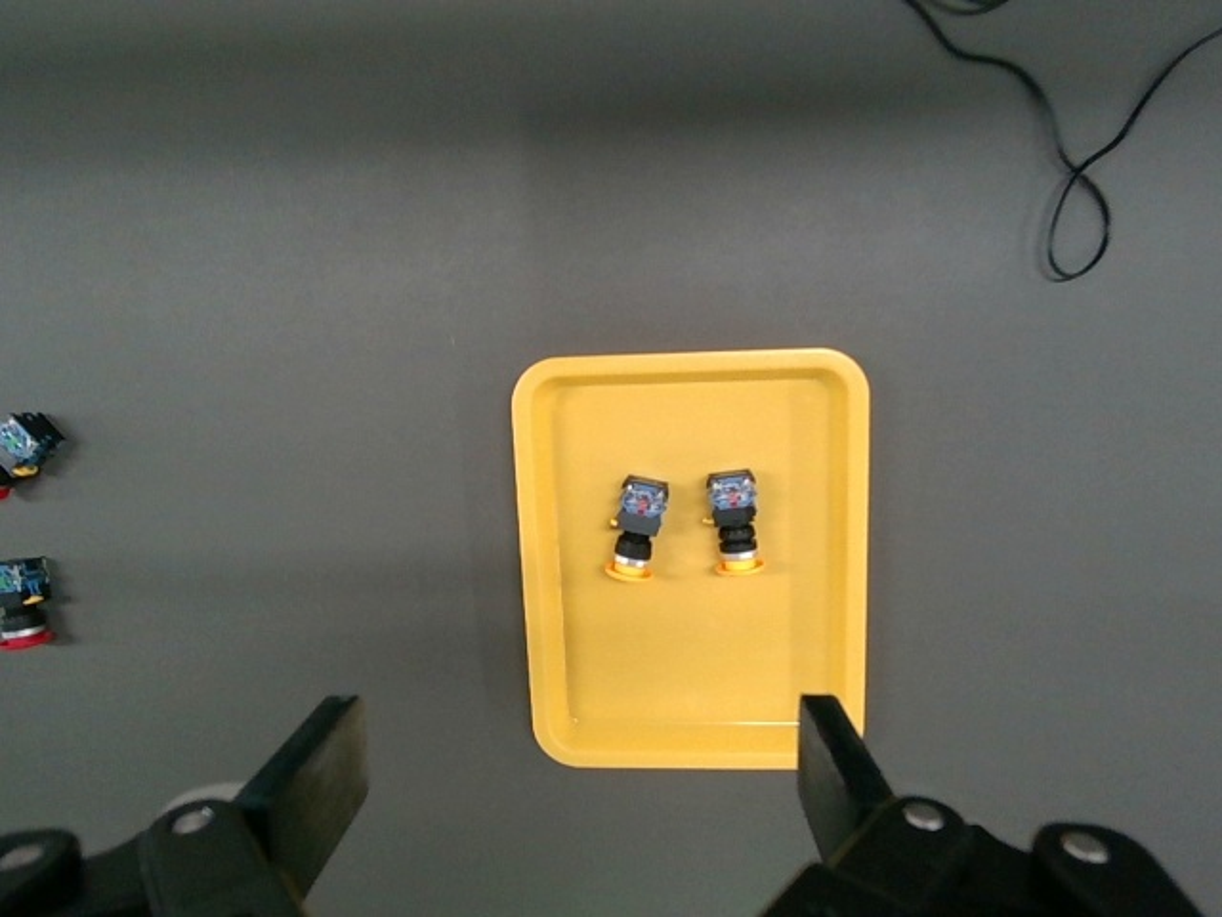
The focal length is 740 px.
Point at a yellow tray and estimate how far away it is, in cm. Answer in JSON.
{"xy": [676, 669], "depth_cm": 61.3}
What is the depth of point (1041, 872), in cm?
9.6
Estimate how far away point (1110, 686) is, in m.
0.583
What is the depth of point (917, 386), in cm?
55.9
